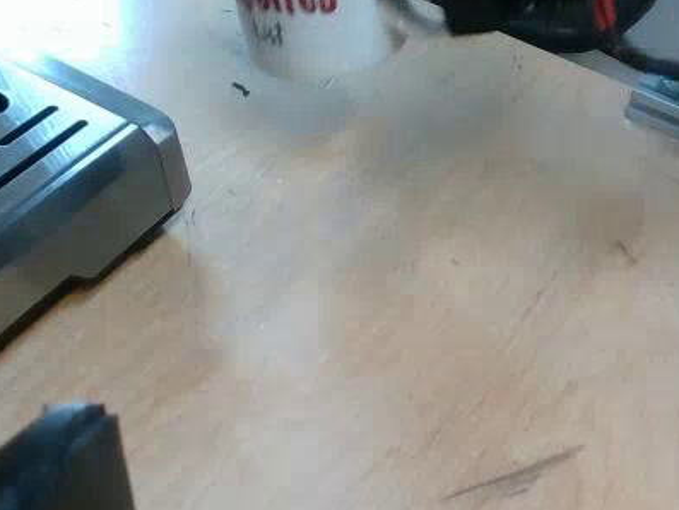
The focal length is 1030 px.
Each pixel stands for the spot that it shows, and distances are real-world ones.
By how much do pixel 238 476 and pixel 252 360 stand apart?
5.8 cm

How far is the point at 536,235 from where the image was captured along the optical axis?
52.8cm

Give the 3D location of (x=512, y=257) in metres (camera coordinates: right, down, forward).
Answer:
(0.086, 0.001, 0.514)

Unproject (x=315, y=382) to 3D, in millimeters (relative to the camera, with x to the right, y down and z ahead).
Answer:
(-10, 54, 443)

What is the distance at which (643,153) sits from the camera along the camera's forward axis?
59.0 cm

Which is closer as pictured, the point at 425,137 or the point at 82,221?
the point at 82,221

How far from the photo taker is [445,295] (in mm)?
489

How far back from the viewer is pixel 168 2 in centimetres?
63.1

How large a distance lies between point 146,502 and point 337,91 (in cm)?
28.1

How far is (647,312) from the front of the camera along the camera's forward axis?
1.633 feet

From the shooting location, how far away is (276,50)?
47.5 centimetres

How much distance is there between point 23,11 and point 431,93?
0.236 meters

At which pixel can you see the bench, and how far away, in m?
[503,315], 0.484 m

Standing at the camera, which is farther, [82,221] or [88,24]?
[88,24]

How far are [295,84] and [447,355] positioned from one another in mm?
205

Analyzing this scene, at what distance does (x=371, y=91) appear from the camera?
23.52 inches

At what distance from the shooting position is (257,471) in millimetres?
408

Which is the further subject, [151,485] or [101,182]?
[101,182]
